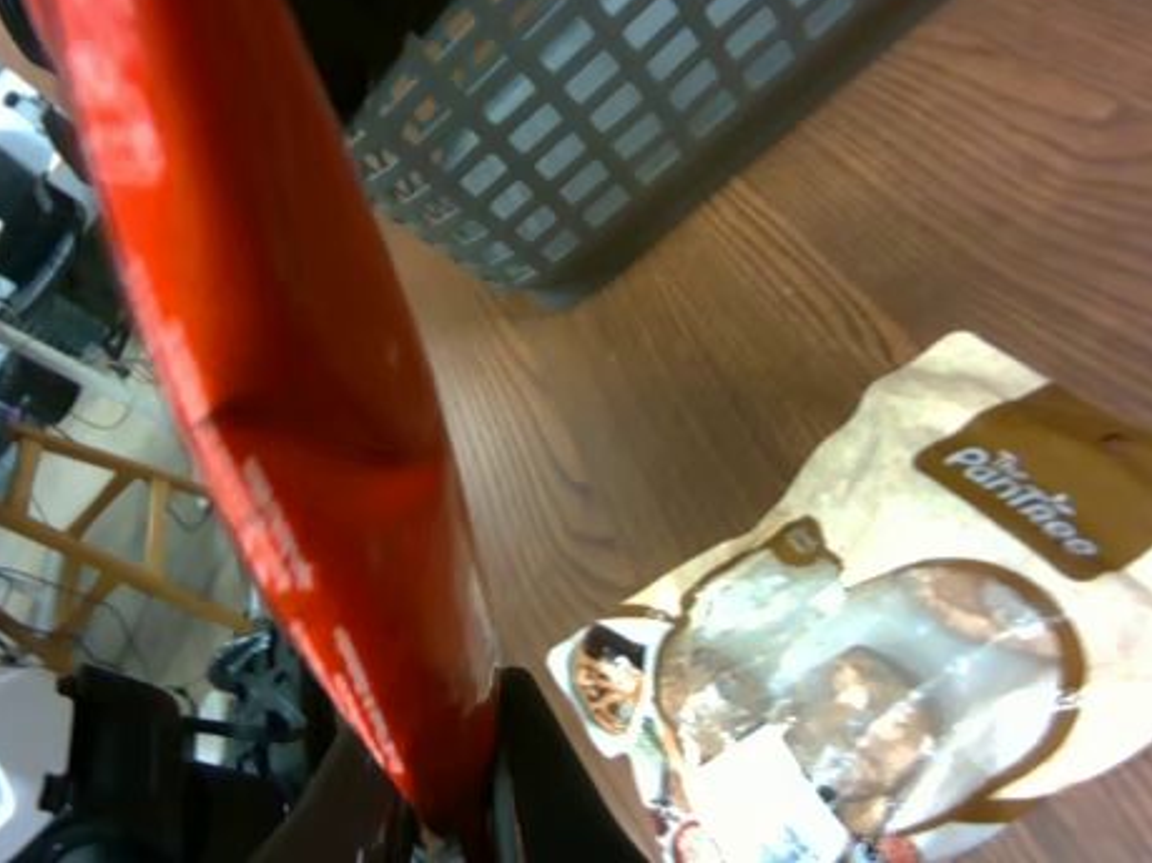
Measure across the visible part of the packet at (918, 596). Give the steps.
True size ≈ 14.1 cm
Endpoints: (821, 444), (1046, 797)
Size in pixels = √((1046 - 821)² + (797 - 444)²) = 419 px
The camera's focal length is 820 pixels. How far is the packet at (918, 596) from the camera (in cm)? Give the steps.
Distance = focal length × true size / size in pixels = 820 × 14.1 / 419 = 27.6 cm
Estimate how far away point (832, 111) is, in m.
0.446
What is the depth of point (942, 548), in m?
0.276
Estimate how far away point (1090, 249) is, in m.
0.316
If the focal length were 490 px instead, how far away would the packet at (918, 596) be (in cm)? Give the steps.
Distance = focal length × true size / size in pixels = 490 × 14.1 / 419 = 16.5 cm
